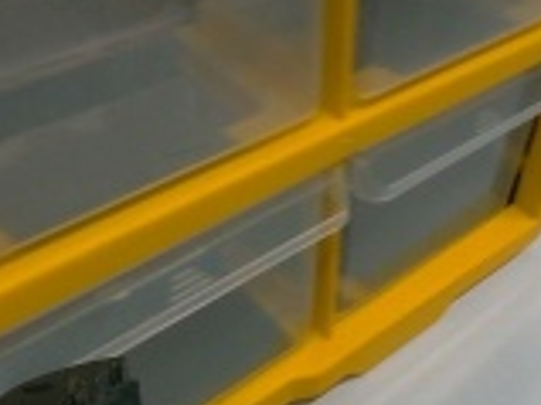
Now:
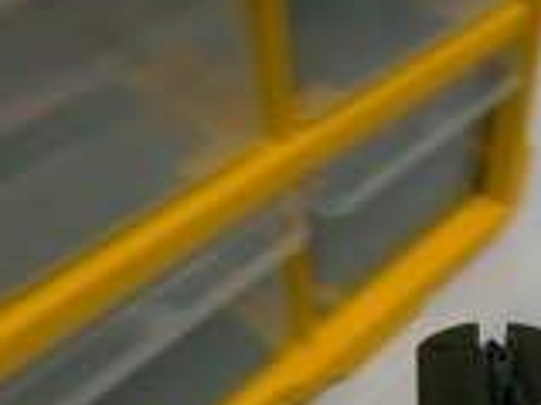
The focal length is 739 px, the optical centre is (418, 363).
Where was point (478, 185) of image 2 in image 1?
[511, 195]
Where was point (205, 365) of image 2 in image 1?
[221, 344]
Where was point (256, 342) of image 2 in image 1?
[274, 327]
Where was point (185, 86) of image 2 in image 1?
[247, 44]
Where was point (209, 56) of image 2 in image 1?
[275, 16]
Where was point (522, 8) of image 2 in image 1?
out of view
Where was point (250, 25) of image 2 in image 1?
out of view
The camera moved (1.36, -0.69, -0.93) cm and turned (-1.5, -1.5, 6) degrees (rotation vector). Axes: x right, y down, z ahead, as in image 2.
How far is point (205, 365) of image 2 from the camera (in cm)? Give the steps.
Match in image 1: (221, 344)
Lens distortion: small
With the camera's turn undone = (221, 344) rotated by (1.5, 1.5, -6) degrees = (240, 344)
Disparity in x = 240 - 205 = 35 px
Pixels from centre = 240 - 418 = -178 px
Depth = (focal length × move right - pixels from centre × move ahead) / disparity = (739 × 1.36 - (-178) × (-0.93)) / 35 = (1005.04 - 165.54) / 35 = 839.5 / 35 = 24.0 cm
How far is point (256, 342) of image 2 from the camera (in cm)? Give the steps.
Match in image 1: (274, 327)
Lens distortion: small
With the camera's turn undone = (274, 327) rotated by (1.5, 1.5, -6) degrees = (290, 322)
Disparity in x = 290 - 256 = 34 px
Pixels from centre = 290 - 418 = -128 px
Depth = (focal length × move right - pixels from centre × move ahead) / disparity = (739 × 1.36 - (-128) × (-0.93)) / 34 = (1005.04 - 119.04) / 34 = 886 / 34 = 26.1 cm
